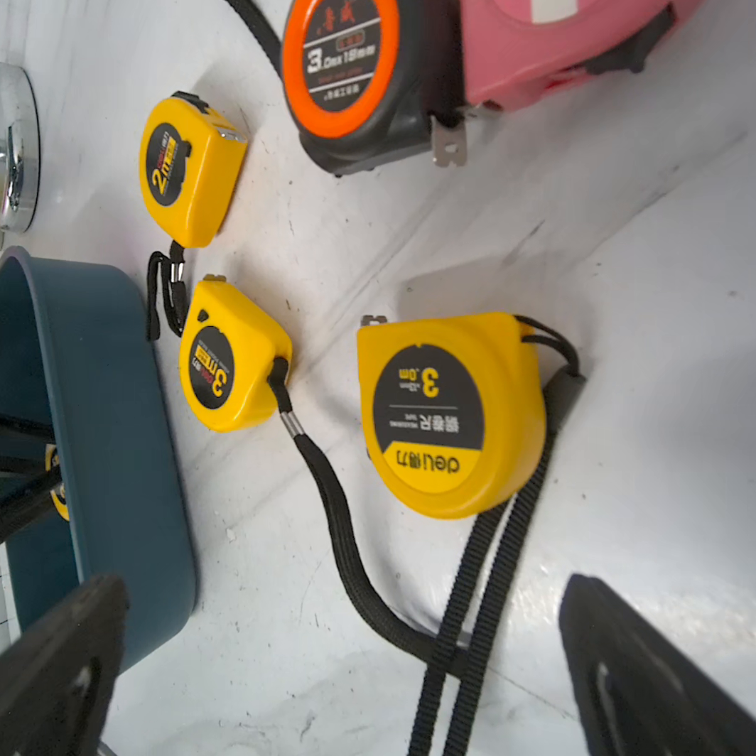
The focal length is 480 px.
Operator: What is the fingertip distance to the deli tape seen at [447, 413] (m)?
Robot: 0.054 m.
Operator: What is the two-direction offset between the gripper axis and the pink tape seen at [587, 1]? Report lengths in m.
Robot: 0.054 m to the right / 0.102 m up.
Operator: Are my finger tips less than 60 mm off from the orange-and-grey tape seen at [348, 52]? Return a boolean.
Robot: False
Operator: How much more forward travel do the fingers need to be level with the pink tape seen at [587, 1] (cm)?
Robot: 6.4 cm.
